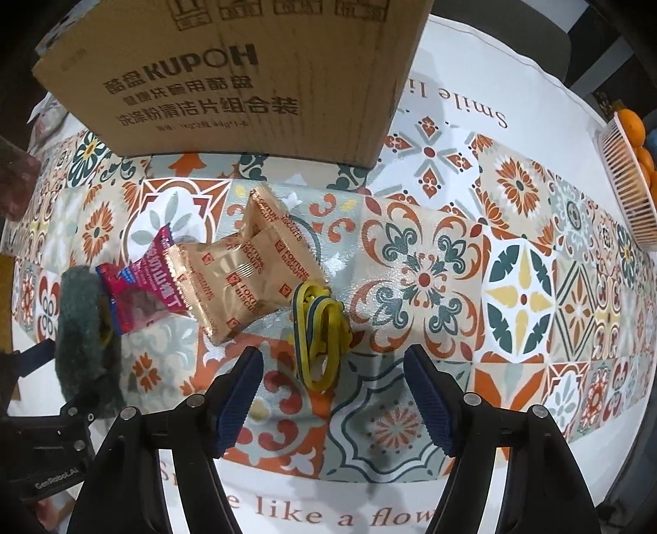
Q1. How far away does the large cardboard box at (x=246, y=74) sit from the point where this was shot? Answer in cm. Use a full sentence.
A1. The distance from the camera to the large cardboard box at (x=246, y=74) is 8.1 cm.

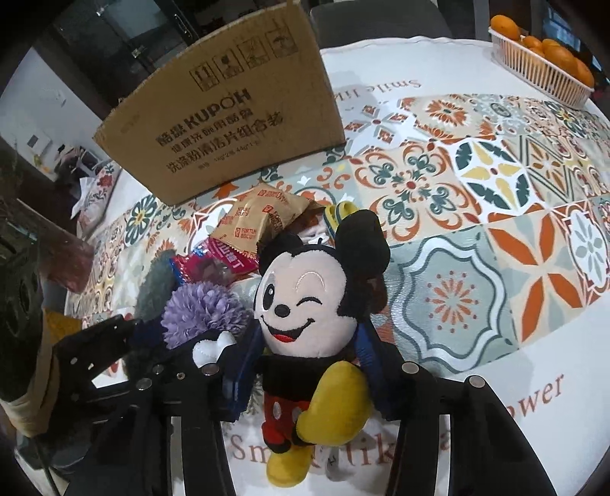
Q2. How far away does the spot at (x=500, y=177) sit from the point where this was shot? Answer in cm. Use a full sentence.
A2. The distance from the camera to the spot at (x=500, y=177) is 15.3 cm.

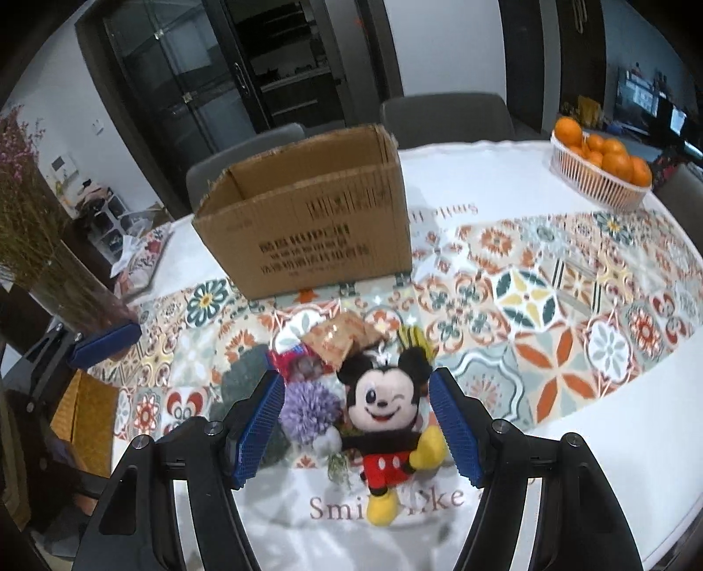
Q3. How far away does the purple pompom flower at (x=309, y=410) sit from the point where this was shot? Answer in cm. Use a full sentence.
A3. The distance from the camera to the purple pompom flower at (x=309, y=410) is 21.4 cm.

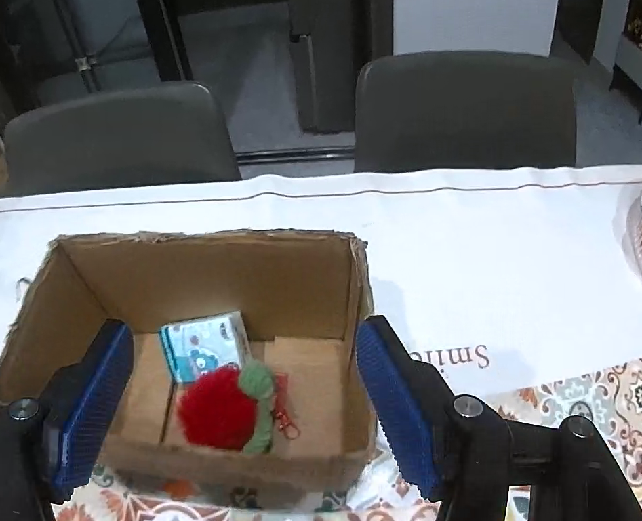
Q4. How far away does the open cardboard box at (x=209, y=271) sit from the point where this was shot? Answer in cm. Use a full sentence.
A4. The distance from the camera to the open cardboard box at (x=209, y=271) is 30.4 cm.

